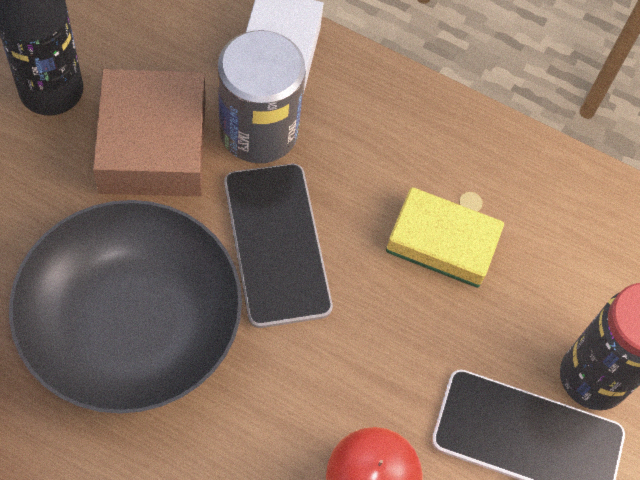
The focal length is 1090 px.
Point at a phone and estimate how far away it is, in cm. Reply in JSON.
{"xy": [524, 432], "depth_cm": 90.3}
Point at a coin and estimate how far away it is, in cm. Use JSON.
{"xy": [471, 201], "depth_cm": 100.1}
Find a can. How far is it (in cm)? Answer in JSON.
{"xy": [260, 95], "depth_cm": 90.7}
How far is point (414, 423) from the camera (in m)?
0.908
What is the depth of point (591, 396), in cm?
89.6
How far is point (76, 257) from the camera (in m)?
0.935
